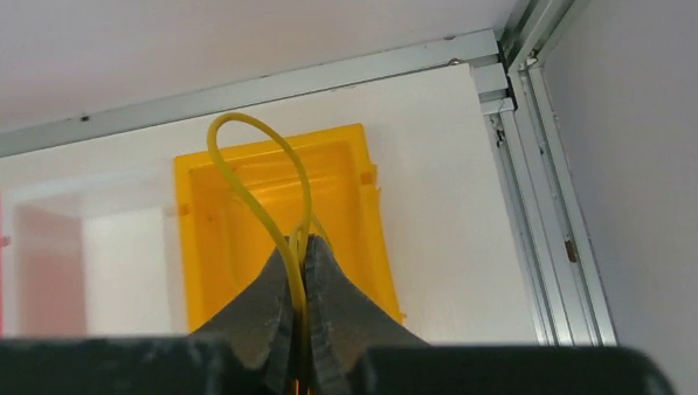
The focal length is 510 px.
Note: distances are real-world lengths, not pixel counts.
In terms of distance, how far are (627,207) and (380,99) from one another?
0.18m

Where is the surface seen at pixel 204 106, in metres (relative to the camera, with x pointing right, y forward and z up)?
(-0.119, 0.405, 0.075)

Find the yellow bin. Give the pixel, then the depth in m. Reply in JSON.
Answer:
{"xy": [360, 216], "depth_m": 0.305}

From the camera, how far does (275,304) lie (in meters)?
0.09

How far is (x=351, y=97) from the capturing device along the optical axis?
1.275 ft

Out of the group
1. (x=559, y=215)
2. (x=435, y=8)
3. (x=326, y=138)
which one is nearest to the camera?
(x=326, y=138)

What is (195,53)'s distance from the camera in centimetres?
35.5

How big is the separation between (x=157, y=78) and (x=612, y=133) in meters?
0.33

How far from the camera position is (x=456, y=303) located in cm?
35.4

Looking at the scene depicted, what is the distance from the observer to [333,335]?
0.08 m

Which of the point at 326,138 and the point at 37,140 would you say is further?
the point at 37,140

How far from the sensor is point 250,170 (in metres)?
0.33

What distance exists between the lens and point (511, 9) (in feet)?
1.25

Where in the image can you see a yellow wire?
(261,152)

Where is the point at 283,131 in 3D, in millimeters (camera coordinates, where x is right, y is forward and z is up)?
(-51, 386, 51)

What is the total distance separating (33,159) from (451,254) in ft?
1.13

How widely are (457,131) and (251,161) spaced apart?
0.514ft

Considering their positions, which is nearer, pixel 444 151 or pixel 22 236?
pixel 22 236

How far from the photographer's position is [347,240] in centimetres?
35.8
